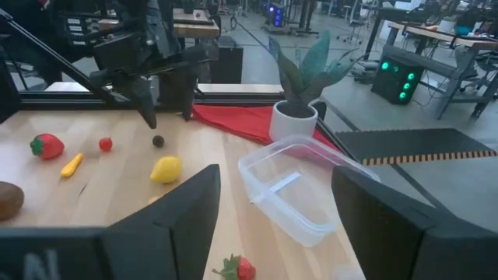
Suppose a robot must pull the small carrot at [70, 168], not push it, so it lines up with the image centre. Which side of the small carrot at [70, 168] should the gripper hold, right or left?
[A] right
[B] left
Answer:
[A]
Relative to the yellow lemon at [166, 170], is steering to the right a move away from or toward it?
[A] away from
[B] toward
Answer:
[A]
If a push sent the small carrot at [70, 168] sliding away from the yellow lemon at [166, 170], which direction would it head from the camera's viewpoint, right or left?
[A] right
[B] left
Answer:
[B]
